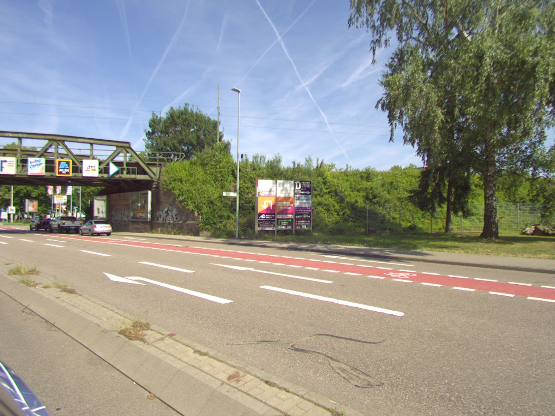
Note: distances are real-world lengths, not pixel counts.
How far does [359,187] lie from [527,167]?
58.8ft

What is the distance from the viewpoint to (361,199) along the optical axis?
32139 millimetres

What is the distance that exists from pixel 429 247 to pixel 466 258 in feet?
10.8

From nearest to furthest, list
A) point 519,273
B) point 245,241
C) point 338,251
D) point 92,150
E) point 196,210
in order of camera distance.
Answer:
point 519,273 < point 338,251 < point 245,241 < point 196,210 < point 92,150

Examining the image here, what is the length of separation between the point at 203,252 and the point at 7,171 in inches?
1006

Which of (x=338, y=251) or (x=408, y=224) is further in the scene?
(x=408, y=224)

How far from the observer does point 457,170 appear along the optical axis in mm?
22144

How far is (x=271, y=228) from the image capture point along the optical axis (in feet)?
78.5

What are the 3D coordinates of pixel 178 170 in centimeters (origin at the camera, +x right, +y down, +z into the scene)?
(-922, -337, 3246)

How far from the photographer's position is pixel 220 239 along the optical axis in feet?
81.3

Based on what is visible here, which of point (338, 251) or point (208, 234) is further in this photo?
point (208, 234)

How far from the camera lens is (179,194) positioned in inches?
1164

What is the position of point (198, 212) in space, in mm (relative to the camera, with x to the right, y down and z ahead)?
(-6355, 370, 28154)

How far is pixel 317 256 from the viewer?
48.8ft

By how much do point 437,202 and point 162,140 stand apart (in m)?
37.8

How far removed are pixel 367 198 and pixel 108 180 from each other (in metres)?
25.3

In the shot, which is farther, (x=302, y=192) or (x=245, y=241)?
(x=302, y=192)

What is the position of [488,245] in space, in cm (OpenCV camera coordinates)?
(1002, 172, 1625)

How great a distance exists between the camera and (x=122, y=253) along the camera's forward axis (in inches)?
590

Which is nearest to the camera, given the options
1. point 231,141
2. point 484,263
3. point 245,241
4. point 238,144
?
point 484,263

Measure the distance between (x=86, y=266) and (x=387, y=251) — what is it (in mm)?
11759

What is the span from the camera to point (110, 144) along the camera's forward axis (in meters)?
32.8

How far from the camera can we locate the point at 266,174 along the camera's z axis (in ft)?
109
